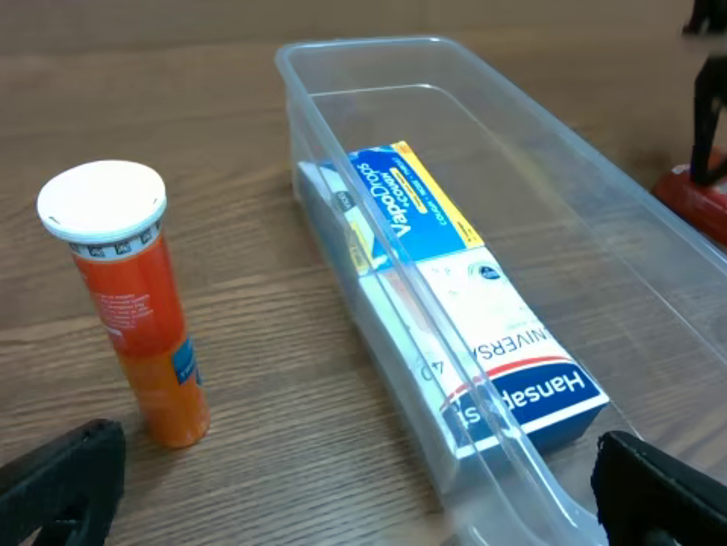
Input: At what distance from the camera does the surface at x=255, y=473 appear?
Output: 0.221 m
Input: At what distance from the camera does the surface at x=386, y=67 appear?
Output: 0.336 m
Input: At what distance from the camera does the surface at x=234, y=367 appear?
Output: 0.258 m
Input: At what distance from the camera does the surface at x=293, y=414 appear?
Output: 0.242 m
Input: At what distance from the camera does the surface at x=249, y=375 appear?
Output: 0.255 m
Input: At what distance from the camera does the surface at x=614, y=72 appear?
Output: 0.586 m
